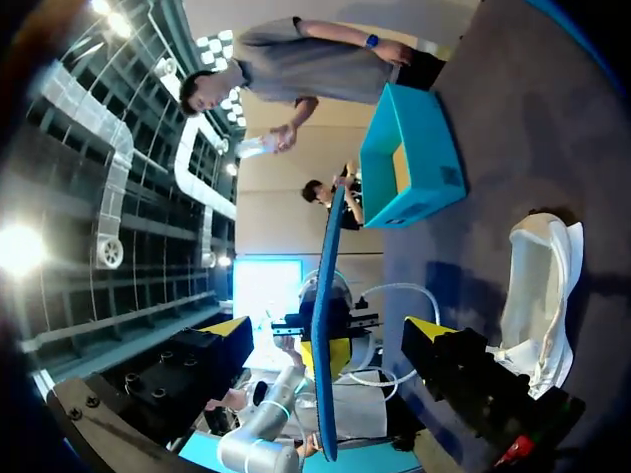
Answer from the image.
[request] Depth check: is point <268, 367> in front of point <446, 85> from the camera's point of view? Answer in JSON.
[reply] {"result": false}
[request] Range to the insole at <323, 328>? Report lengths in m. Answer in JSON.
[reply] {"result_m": 0.13}
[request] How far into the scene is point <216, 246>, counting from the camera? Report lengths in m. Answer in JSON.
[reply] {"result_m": 5.68}
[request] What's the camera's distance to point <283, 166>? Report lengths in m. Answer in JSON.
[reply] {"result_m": 2.10}
